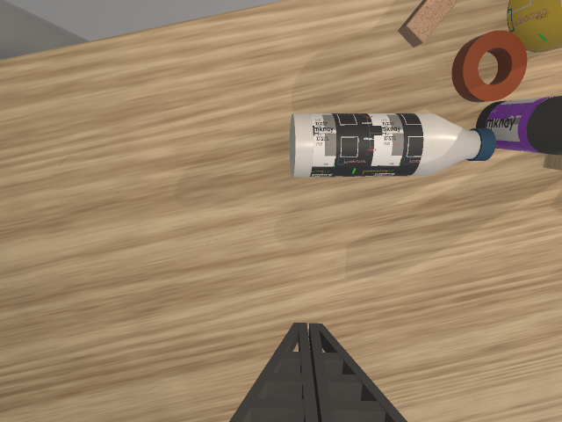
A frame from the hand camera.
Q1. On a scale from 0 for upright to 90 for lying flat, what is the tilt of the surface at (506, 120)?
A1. 0°

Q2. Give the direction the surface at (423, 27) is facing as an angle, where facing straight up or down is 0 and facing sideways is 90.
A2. 0°

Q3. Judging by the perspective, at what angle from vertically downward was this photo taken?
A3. 15°

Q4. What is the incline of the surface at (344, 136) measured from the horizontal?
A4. 19°

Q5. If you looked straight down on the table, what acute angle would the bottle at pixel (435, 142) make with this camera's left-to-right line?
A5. 0°

